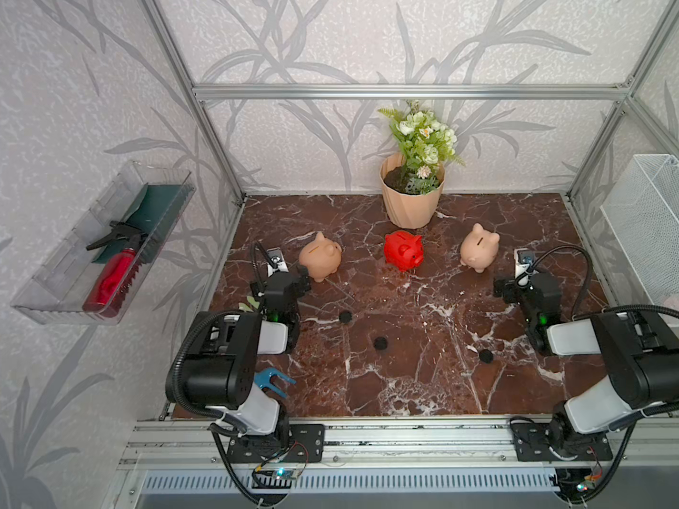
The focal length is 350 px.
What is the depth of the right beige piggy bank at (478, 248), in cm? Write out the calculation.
Physical span ~ 11.4 cm
Opposite edges: (468, 265), (488, 231)
Span in the image = sqrt((488 - 468)**2 + (265 - 231)**2) = 39 px
Depth = focal length * physical span / span in the image = 350 * 11.4 / 39 = 102.3 cm
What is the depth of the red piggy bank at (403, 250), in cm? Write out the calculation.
Physical span ~ 11.1 cm
Opposite edges: (383, 250), (423, 250)
Span in the image = 423 - 383 = 40 px
Depth = focal length * physical span / span in the image = 350 * 11.1 / 40 = 97.1 cm
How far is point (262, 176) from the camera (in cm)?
121.9
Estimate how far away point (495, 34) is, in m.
0.869
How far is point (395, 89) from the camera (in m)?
0.969
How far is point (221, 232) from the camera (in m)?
1.161
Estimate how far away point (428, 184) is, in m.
1.001
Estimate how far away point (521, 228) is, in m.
1.146
